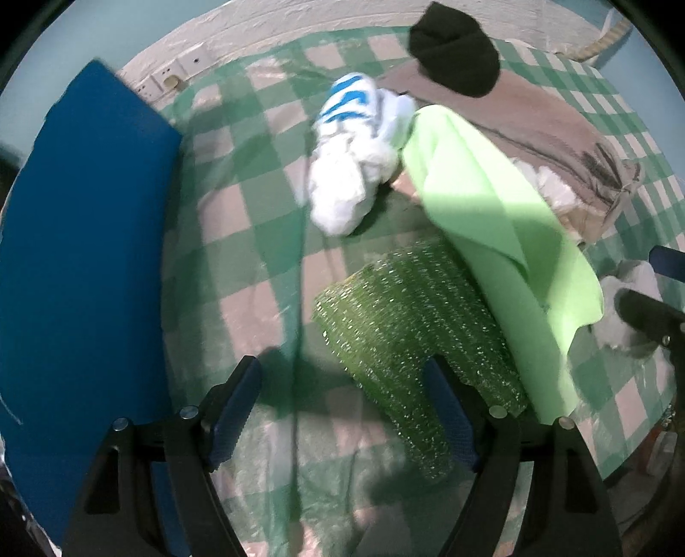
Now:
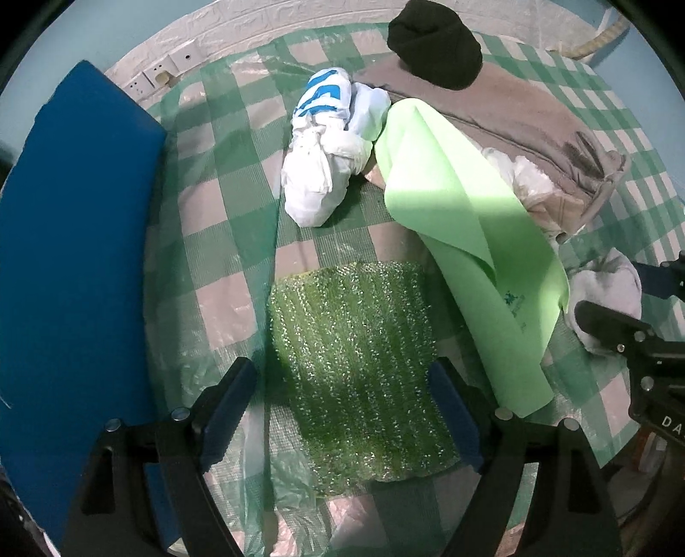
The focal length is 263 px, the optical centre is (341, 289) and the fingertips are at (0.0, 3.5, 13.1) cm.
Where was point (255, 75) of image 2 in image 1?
[272, 79]
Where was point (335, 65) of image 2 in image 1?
[355, 70]
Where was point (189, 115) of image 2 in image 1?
[204, 118]
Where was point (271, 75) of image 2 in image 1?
[289, 79]
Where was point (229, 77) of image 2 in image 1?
[244, 81]
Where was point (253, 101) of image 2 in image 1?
[271, 105]
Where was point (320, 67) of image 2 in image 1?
[339, 71]
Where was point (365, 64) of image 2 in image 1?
[384, 70]
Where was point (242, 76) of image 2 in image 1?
[258, 79]
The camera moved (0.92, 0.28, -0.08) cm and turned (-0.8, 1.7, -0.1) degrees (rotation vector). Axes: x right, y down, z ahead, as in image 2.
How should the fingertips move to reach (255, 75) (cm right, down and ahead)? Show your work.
Same point in image 1: (272, 79)
Lens distortion: too large to triangulate
Depth by eye: about 14.2 cm
Right of the camera: about -6.5 cm
Down from the camera: about -16.1 cm
From the fingertips = (right, down, depth) - fingertips = (-6.5, -16.1, 14.2) - (0.0, 3.5, 13.1) = (-6.5, -19.6, 1.1) cm
Between the fingers? no
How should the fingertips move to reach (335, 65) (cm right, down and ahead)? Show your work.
Same point in image 1: (355, 70)
Lens distortion: too large to triangulate
Depth by eye: about 14.0 cm
Right of the camera: about -0.4 cm
Down from the camera: about -16.2 cm
From the fingertips = (right, down, depth) - fingertips = (-0.4, -16.2, 14.0) - (0.0, 3.5, 13.1) = (-0.4, -19.7, 0.9) cm
Between the fingers? no
